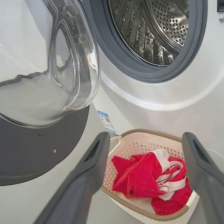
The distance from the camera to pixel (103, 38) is 22.1 inches.
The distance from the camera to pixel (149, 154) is 18.8 inches.
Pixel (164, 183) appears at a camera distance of 18.5 inches.
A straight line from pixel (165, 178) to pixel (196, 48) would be 13.0 inches long.
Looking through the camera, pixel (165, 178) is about 18.5 inches away.
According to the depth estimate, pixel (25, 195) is 29.7 inches from the camera.
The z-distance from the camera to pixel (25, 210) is 27.4 inches.
